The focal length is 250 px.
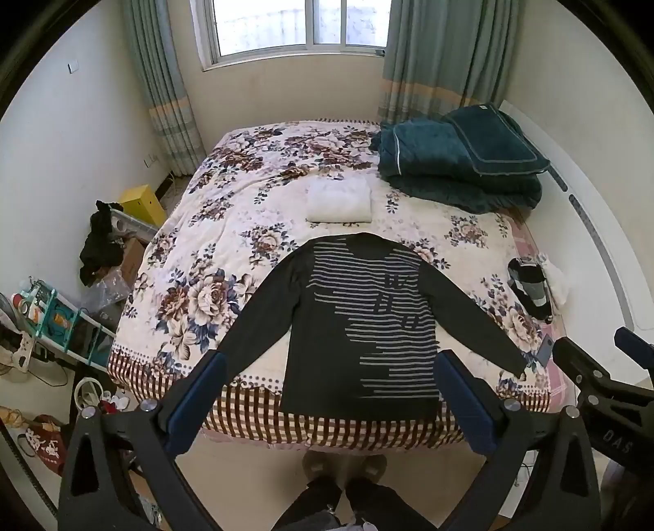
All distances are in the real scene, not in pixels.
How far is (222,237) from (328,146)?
0.719 metres

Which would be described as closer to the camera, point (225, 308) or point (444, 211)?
point (225, 308)

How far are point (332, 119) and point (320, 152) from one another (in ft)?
1.433

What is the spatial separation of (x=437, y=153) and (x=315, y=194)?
51.7 cm

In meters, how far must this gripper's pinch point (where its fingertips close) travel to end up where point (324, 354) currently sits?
0.523

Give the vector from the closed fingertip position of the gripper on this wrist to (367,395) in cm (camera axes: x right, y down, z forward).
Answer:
(10.5, 26.3, 42.4)

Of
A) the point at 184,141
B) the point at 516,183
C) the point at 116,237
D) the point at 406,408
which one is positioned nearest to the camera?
the point at 406,408

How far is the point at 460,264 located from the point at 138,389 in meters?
1.203

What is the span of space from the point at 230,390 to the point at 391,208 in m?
0.852

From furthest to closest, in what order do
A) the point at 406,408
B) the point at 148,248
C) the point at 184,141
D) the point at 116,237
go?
the point at 184,141
the point at 116,237
the point at 148,248
the point at 406,408

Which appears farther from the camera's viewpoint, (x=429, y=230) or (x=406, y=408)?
(x=429, y=230)

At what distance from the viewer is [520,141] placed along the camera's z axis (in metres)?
0.687

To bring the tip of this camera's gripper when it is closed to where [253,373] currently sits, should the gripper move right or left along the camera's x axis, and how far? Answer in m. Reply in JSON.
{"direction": "left", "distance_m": 0.189}

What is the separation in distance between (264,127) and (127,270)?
1.217 metres

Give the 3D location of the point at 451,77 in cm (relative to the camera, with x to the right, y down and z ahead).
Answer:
(78.1, -121.0, 102.6)

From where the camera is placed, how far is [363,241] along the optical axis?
85.0 cm

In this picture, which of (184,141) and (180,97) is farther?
(184,141)

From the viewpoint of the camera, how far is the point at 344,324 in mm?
672

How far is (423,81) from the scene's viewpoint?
111.1 centimetres

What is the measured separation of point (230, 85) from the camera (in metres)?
1.295

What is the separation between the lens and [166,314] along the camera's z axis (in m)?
0.727

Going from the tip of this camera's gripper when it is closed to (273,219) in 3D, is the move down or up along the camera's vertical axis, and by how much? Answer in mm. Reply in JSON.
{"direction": "up", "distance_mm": 244}

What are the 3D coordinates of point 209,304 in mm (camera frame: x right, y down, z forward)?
(-376, 98, 747)

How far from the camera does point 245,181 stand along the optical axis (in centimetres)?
105.0

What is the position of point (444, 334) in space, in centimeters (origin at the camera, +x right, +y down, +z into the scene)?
(34.3, 17.3, 64.2)

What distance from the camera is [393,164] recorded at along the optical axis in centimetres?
92.0

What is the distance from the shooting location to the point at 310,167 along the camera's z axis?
108.0cm
